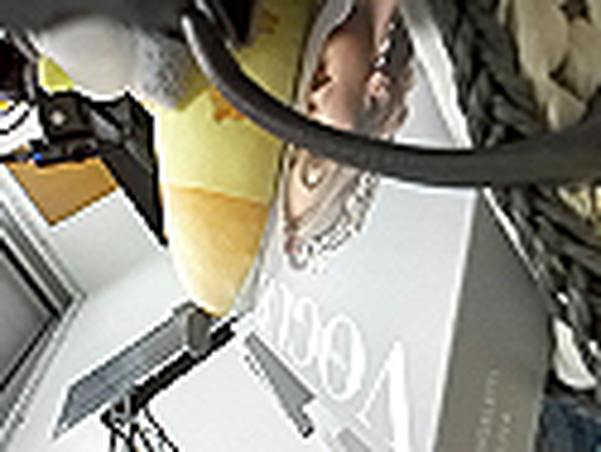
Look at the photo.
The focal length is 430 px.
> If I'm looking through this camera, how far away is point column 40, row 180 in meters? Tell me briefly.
Roughly 3.35 m.
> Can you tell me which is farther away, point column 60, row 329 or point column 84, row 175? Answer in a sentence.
Point column 84, row 175 is the more distant one.
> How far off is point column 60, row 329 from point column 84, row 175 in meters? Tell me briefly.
~1.30 m
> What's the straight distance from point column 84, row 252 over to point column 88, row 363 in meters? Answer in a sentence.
I'd say 1.74 m.
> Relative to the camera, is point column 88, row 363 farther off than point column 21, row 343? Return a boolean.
false
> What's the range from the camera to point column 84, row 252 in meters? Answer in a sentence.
That's 3.51 m.
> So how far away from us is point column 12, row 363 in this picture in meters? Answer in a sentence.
It's 2.67 m away.
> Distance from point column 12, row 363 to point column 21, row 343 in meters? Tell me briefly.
Best guess: 0.23 m.
